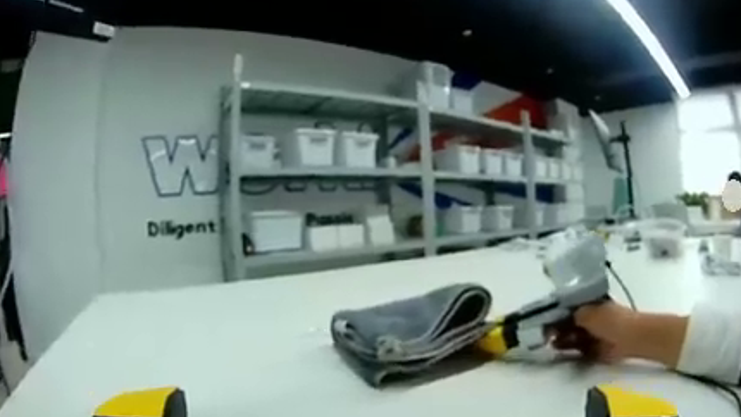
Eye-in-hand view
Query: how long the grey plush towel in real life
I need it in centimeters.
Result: 17.8 centimeters
